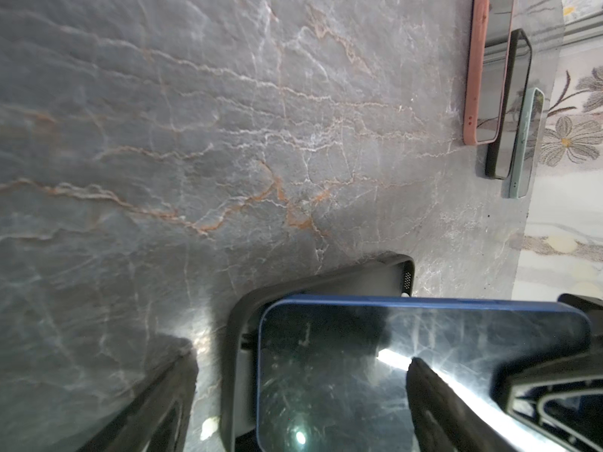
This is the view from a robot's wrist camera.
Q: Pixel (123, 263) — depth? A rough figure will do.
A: 8 centimetres
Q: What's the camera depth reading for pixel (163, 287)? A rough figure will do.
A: 9 centimetres
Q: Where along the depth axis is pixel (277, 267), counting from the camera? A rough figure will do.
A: 12 centimetres
